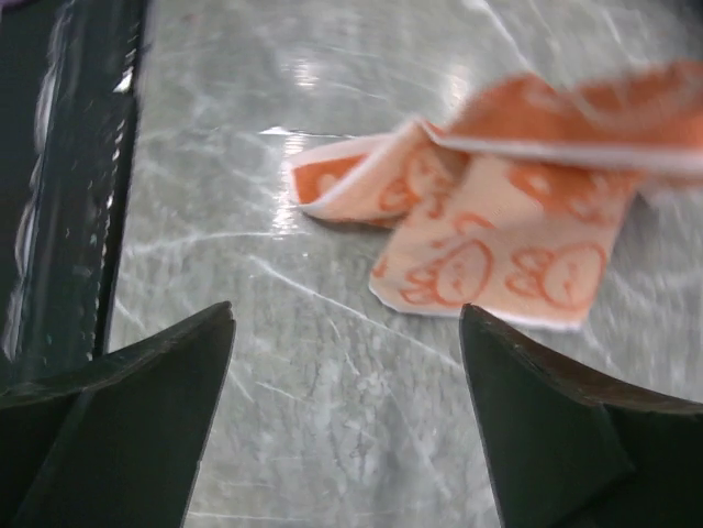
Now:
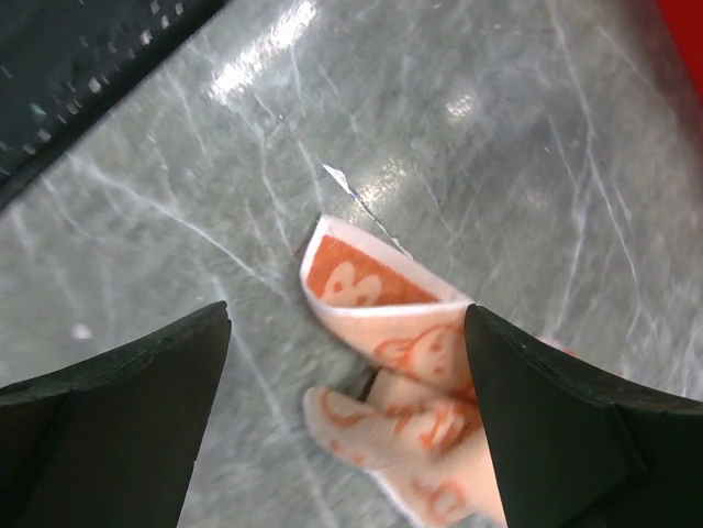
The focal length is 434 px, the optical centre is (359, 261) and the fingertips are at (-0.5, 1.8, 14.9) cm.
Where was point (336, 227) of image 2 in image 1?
[297, 159]
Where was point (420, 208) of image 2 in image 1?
[347, 102]
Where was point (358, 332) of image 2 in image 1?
[353, 204]
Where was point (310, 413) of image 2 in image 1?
[384, 297]
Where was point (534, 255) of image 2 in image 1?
[464, 57]
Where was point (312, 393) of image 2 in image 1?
[373, 281]
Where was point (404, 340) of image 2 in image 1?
[393, 183]
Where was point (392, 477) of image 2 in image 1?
[495, 300]
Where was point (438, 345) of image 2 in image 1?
[427, 166]
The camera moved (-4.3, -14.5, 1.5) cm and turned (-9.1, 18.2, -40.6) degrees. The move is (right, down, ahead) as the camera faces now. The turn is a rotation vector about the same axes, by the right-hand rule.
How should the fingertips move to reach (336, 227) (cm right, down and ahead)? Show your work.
In image 1: (297, 159)
Lens distortion: small
With the camera's turn undone = (297, 159) rotated by (9.1, -18.2, 40.6) degrees = (271, 9)
Shift in y = 9 − 227 = -218 px
Pixels from centre = 9 − 261 = -252 px
Depth = (focal length × move down − pixels from centre × move ahead) ÷ shift = (434 × (-14.5) − (-252) × 1.5) ÷ (-218) = (-6293 − (-378)) ÷ (-218) = -5915 ÷ (-218) = 27.1 cm
Right of the camera = (x − centre x) × depth ÷ focal length = (336 − 359) × 27.1 ÷ 434 = -1.4 cm
Down from the camera = (y − centre y) × depth ÷ focal length = (227 − 261) × 27.1 ÷ 434 = -2.1 cm
From the fingertips = (right, down, depth) − fingertips = (-1.4, -2.1, 27.1) − (-0.5, 1.8, 14.9) = (-0.9, -3.9, 12.2) cm
Between the fingers? no
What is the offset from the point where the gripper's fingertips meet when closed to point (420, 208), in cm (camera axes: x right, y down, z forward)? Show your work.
In image 1: (347, 102)
Lens distortion: small
With the camera's turn undone = (347, 102) rotated by (9.1, -18.2, 40.6) degrees = (354, 5)
Shift in y = 5 − 208 = -203 px
Pixels from centre = 5 − 261 = -256 px
Depth = (focal length × move down − pixels from centre × move ahead) ÷ shift = (434 × (-14.5) − (-256) × 1.5) ÷ (-203) = (-6293 − (-384)) ÷ (-203) = -5909 ÷ (-203) = 29.1 cm
Right of the camera = (x − centre x) × depth ÷ focal length = (420 − 359) × 29.1 ÷ 434 = 4.1 cm
Down from the camera = (y − centre y) × depth ÷ focal length = (208 − 261) × 29.1 ÷ 434 = -3.6 cm
From the fingertips = (right, down, depth) − fingertips = (4.1, -3.6, 29.1) − (-0.5, 1.8, 14.9) = (4.6, -5.4, 14.2) cm
Between the fingers? no
